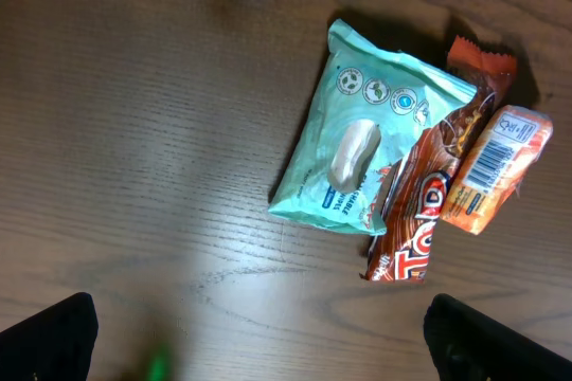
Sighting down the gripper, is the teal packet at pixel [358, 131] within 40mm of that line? no
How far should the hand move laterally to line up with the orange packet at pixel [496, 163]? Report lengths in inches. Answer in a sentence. For the fingers to line up with the orange packet at pixel [496, 163], the hand should shift 5.6in to the right.
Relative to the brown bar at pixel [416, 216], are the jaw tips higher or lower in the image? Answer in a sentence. The jaw tips are lower in the image.
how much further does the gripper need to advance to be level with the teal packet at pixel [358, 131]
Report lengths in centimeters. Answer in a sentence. In the pointing direction, the distance still to close between the jaws and the teal packet at pixel [358, 131] is 11.3cm.
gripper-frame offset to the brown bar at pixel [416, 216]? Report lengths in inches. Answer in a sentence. The TCP reaches the brown bar at pixel [416, 216] after a tool-frame translation of 4.0in to the right, 1.6in down and 4.8in forward.
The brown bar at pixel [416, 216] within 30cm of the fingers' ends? yes
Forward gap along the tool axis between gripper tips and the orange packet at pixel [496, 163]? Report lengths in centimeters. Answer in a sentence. Looking down the gripper's axis, the fingertips are behind the orange packet at pixel [496, 163] by 12.0cm.
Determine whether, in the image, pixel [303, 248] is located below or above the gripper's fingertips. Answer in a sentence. Pixel [303, 248] appears above the gripper's fingertips in the image.
